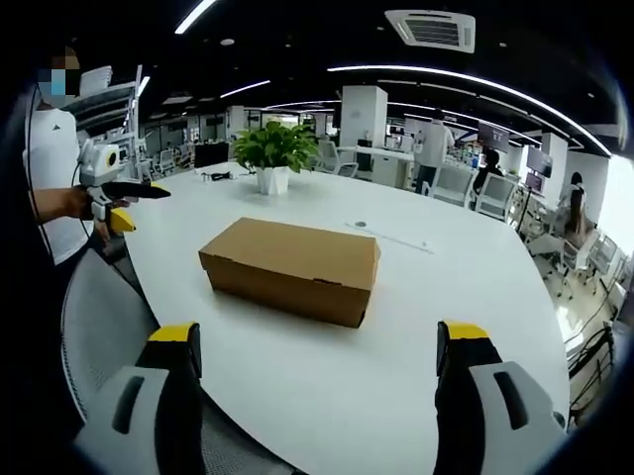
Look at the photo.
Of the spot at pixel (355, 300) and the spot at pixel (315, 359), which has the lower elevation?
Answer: spot at pixel (315, 359)
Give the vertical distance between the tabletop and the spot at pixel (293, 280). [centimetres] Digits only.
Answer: 8.3
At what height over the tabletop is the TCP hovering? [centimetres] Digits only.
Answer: 17.6
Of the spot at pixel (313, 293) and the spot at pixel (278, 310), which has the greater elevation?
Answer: spot at pixel (313, 293)
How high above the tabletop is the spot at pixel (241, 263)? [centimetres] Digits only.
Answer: 9.1
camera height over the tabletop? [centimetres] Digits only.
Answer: 28.5
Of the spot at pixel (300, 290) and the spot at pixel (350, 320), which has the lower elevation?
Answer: spot at pixel (350, 320)
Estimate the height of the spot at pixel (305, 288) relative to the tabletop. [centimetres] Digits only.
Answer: 7.3
